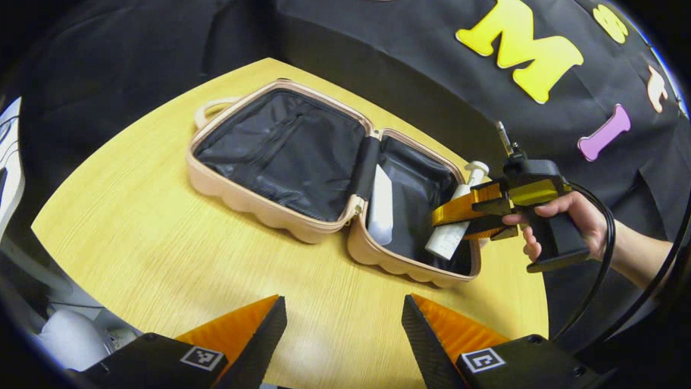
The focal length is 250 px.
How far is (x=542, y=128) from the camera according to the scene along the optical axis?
0.533 m

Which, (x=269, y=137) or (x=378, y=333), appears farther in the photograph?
(x=269, y=137)

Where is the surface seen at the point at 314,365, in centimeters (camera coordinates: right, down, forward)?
(-3.5, 20.2, 18.8)

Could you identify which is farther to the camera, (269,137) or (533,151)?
(533,151)

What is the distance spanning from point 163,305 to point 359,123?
447 millimetres

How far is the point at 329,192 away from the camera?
0.298 m

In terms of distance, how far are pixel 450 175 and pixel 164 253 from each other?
528 millimetres

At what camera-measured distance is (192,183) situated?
0.241 m

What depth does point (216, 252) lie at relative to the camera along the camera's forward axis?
225 millimetres

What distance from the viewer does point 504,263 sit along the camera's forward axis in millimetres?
478

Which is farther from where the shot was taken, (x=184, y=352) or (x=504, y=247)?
(x=504, y=247)

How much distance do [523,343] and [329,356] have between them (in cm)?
21.4

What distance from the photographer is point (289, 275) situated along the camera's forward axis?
24.9 cm

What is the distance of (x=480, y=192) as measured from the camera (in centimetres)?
26.0

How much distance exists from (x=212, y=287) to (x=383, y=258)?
197 millimetres

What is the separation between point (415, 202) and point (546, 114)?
0.563 m

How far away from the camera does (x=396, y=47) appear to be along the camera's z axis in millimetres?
499

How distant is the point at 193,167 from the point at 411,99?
589 millimetres

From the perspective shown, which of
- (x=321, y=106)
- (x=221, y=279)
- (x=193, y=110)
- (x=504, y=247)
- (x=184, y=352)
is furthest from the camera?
(x=504, y=247)

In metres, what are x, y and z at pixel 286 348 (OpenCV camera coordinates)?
(-0.061, 0.176, 0.192)

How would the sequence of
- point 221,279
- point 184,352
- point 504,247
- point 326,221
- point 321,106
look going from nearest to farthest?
point 184,352, point 221,279, point 326,221, point 321,106, point 504,247

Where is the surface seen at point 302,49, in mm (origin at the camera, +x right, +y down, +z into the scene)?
(-123, -460, 552)

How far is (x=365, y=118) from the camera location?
0.438 metres
